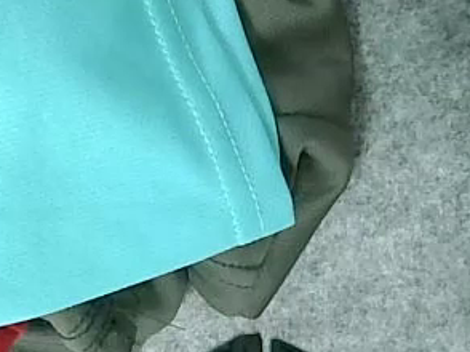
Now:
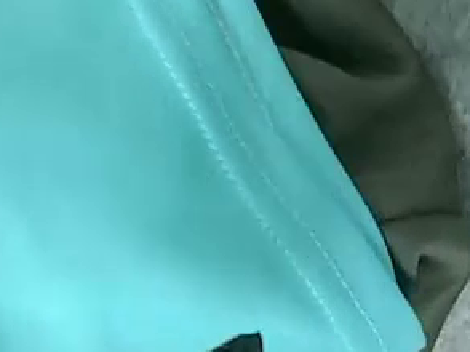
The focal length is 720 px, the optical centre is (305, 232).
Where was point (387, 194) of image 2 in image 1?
[287, 93]
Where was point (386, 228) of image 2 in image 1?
[280, 119]
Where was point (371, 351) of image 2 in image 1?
[247, 211]
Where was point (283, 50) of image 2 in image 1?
out of view
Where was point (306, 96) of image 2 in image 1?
[237, 1]
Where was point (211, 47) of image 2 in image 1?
out of view
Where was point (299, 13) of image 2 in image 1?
out of view
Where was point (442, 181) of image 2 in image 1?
[336, 101]
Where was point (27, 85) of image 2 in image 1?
out of view
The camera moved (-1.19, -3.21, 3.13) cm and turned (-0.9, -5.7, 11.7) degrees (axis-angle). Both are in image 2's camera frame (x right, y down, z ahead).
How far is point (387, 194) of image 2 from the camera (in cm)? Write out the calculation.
In image 1: (287, 93)
Lens distortion: small
Without the rotation = (287, 93) rotated by (0.9, 5.7, -11.7) degrees = (329, 80)
Disparity in y = 80 − 194 = -114 px
Pixels from centre = 80 − 232 = -152 px
Depth = (focal length × move down − pixels from centre × move ahead) / disparity = (720 × (-3.21) − (-152) × 3.13) / (-114) = (-2311.2 − (-475.76)) / (-114) = -1835.44 / (-114) = 16.1 cm
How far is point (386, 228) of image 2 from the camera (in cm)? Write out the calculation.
In image 1: (280, 119)
Lens distortion: small
Without the rotation = (280, 119) rotated by (0.9, 5.7, -11.7) degrees = (328, 108)
Disparity in y = 108 − 228 = -120 px
Pixels from centre = 108 − 232 = -124 px
Depth = (focal length × move down − pixels from centre × move ahead) / disparity = (720 × (-3.21) − (-124) × 3.13) / (-120) = (-2311.2 − (-388.12)) / (-120) = -1923.08 / (-120) = 16.0 cm
